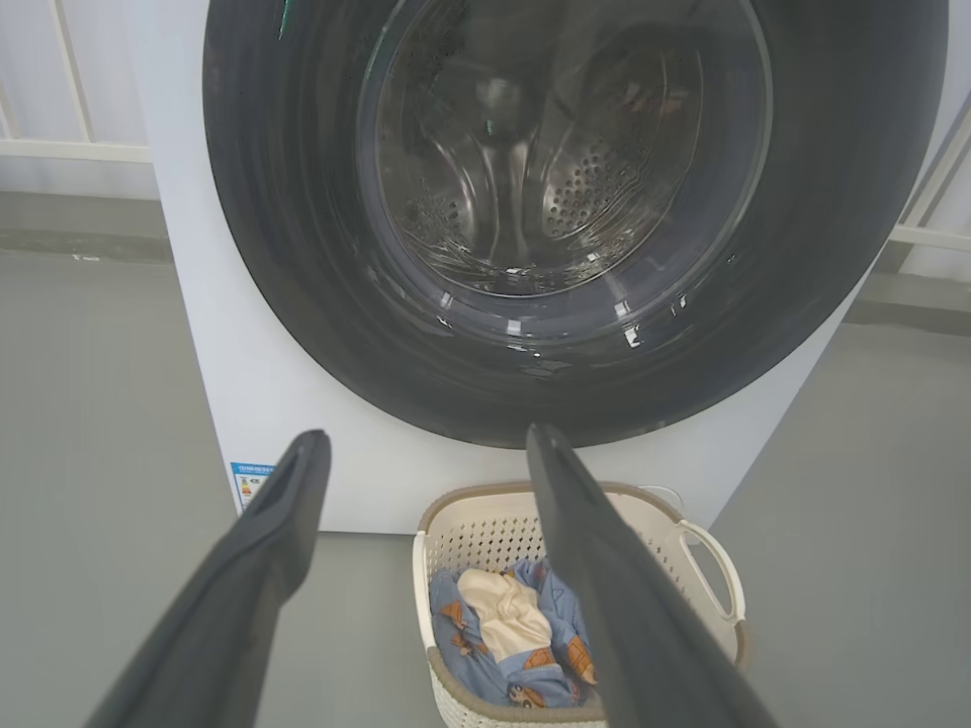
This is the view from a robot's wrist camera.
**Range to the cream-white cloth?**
490 mm

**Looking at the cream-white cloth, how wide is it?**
62 mm

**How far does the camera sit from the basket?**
559 mm

